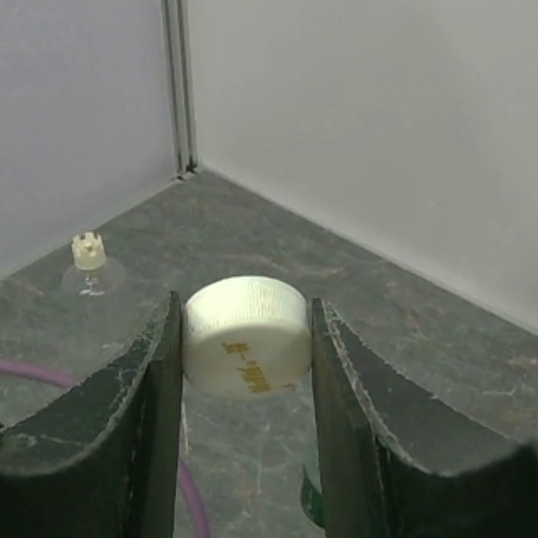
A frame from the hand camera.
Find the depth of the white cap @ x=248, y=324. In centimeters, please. About 13.0 cm.
